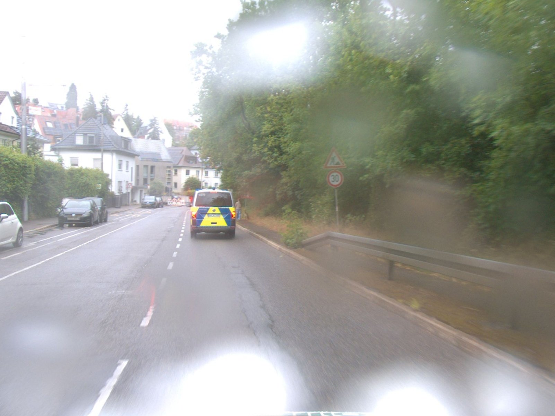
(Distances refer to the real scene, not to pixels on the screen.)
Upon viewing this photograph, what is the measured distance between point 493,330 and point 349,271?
5304 mm

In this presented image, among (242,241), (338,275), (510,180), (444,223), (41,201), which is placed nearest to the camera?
(338,275)

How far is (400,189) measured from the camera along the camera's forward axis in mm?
17688

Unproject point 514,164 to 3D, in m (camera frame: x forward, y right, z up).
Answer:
(10.94, 4.69, 0.81)

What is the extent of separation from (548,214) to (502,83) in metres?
3.10

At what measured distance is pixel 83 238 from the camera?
22.9m

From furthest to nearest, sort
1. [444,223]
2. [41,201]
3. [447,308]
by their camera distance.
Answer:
[41,201]
[444,223]
[447,308]

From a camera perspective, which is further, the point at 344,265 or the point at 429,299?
the point at 344,265

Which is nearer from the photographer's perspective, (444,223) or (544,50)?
(544,50)

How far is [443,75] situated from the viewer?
10.2 meters

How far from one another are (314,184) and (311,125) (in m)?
2.96

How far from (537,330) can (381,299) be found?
2829 mm

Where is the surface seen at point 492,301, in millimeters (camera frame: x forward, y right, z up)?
(7878, 3057, -1267)

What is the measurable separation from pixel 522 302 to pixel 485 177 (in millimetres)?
6691

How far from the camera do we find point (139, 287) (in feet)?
33.9

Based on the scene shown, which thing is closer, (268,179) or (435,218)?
(435,218)

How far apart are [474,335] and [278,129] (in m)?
23.5

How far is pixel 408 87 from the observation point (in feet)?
43.4

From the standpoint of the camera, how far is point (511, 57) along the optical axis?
9469 millimetres

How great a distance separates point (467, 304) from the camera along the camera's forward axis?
7623mm

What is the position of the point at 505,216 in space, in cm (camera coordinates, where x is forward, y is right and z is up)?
(1200, 495, -18)

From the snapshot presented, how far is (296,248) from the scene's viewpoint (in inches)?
682

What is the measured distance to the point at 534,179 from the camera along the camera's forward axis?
34.6 ft
